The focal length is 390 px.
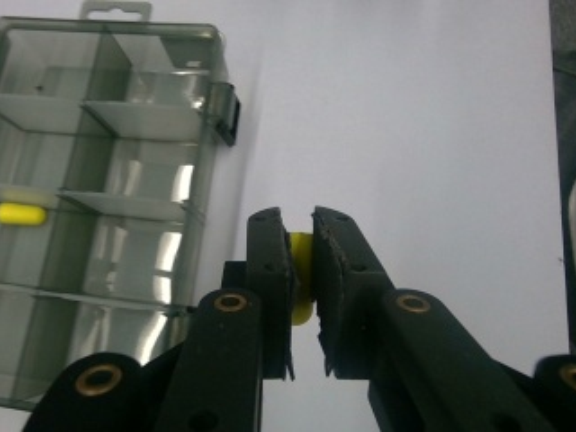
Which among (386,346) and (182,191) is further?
(182,191)

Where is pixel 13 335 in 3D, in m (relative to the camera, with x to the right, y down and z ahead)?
(-0.154, 0.067, 0.208)

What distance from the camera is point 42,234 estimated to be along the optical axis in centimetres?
22.0

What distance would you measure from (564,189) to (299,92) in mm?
228

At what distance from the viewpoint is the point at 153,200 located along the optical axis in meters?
0.18

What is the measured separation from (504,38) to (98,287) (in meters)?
0.28

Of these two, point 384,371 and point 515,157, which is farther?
point 515,157

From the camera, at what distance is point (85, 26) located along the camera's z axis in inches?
8.23

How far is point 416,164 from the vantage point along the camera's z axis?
22.7 centimetres

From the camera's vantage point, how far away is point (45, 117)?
0.22 metres

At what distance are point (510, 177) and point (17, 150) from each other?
0.29m

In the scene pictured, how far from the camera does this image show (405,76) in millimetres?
240

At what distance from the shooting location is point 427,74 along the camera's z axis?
0.788 ft

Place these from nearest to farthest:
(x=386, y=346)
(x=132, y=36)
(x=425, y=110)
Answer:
(x=386, y=346), (x=132, y=36), (x=425, y=110)

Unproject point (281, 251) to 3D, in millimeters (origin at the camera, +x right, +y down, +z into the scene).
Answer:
(-2, 8, 87)

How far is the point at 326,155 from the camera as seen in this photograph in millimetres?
230

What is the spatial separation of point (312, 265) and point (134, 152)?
0.17m

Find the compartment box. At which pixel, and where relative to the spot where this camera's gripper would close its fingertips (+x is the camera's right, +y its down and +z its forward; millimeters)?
(17,116), offset (-160, -66, 103)
